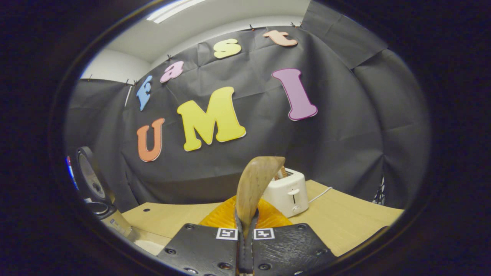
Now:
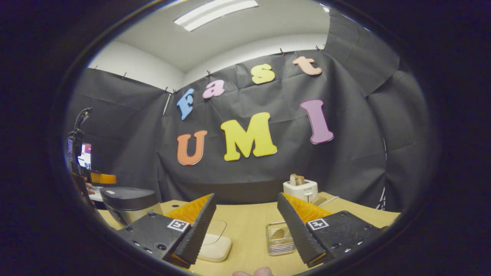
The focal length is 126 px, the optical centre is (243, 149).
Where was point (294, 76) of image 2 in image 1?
[264, 48]
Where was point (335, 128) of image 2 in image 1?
[318, 103]
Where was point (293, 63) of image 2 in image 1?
[263, 35]
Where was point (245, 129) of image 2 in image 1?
[204, 110]
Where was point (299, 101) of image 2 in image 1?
[271, 71]
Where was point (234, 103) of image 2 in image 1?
[193, 82]
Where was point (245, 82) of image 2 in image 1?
[206, 59]
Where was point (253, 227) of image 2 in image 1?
hidden
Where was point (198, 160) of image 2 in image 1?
[158, 153]
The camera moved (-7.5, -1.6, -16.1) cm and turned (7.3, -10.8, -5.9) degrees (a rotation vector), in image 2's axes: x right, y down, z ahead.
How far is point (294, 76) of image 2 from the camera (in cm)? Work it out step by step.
In image 1: (264, 48)
Lens distortion: too large to triangulate
Estimated depth ≈ 76.1 cm
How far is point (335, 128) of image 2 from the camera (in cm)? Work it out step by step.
In image 1: (318, 103)
Lens distortion: too large to triangulate
Estimated depth ≈ 61.7 cm
